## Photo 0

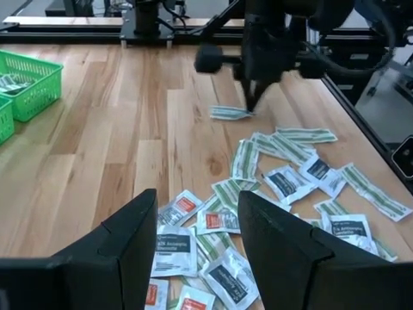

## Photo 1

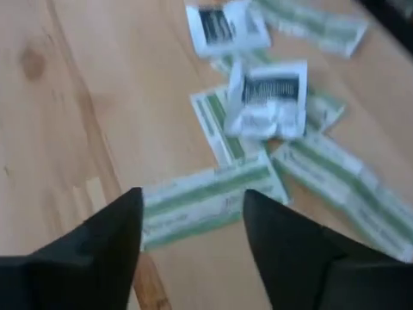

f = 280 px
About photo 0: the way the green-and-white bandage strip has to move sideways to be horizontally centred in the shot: left.
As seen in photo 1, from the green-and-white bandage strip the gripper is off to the left.
